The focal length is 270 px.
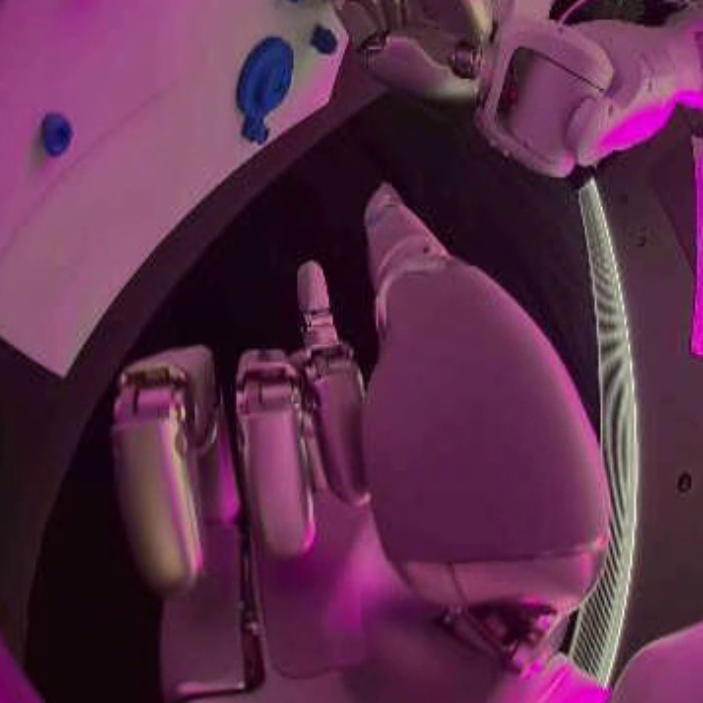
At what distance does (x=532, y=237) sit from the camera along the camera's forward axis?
122.2cm

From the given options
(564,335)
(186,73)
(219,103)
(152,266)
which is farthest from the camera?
(564,335)

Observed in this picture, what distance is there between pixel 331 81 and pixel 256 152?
0.125 metres

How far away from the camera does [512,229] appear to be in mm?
1148

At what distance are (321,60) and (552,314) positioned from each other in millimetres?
1388

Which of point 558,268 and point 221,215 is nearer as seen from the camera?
point 221,215

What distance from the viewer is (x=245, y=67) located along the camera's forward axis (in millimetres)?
147

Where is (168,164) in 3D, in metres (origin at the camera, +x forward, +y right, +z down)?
(0.150, -0.137, -0.104)

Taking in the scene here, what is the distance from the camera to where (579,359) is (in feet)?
3.635

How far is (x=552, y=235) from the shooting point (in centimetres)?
134.6

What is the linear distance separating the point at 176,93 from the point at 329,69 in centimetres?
21.4

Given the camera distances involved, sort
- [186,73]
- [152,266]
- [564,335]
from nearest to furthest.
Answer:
[186,73] → [152,266] → [564,335]

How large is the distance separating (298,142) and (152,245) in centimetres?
24.5

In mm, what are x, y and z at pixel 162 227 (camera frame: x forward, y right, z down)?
(187, -164, -80)

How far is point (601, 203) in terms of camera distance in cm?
160.0

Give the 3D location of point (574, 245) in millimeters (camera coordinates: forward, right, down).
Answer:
(1474, 1661, -621)

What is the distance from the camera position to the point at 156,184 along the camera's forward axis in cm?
15.1

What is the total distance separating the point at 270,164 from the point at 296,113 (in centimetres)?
7.0

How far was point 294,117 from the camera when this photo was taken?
26.4 centimetres

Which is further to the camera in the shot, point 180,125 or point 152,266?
point 152,266

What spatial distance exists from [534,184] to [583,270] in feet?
2.109

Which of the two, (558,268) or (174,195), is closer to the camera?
(174,195)

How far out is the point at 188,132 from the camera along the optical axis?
0.148m
